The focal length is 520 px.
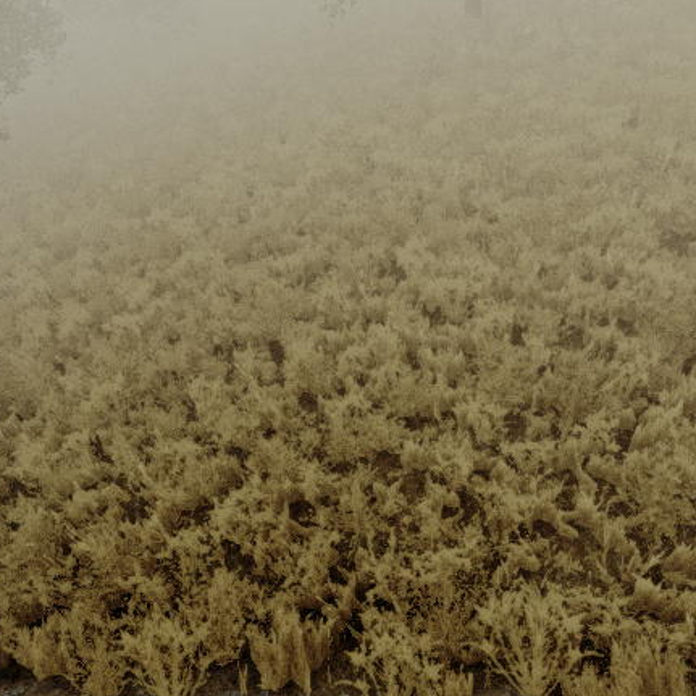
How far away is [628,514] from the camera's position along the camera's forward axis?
4471 millimetres

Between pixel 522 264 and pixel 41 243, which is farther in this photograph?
pixel 41 243

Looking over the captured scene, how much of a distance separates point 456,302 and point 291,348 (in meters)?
2.05

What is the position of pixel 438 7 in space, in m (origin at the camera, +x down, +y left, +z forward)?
(-10.90, -2.75, 18.53)

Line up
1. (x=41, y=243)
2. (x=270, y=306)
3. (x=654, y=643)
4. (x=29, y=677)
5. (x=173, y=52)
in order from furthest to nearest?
(x=173, y=52), (x=41, y=243), (x=270, y=306), (x=29, y=677), (x=654, y=643)

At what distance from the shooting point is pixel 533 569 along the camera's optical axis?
417cm

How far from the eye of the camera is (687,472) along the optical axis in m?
4.37

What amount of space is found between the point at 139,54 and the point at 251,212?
841 inches

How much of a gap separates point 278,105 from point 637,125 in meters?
7.90

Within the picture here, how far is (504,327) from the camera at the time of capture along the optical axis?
6.24 meters

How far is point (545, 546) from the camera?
164 inches

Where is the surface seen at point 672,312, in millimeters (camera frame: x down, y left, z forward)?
(-324, -3341, 5939)

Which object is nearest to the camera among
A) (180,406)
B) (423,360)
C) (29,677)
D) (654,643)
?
(654,643)

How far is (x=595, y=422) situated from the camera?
185 inches

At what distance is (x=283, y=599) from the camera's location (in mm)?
4030

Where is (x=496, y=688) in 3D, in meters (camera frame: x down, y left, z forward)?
(2.32, -1.00, 3.43)

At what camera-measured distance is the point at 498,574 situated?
153 inches

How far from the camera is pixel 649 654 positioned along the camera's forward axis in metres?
3.24

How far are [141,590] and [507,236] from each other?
612 centimetres

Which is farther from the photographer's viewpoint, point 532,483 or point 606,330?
point 606,330

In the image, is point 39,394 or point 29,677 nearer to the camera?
point 29,677

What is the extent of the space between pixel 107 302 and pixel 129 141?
8797mm

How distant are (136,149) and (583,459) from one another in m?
13.5
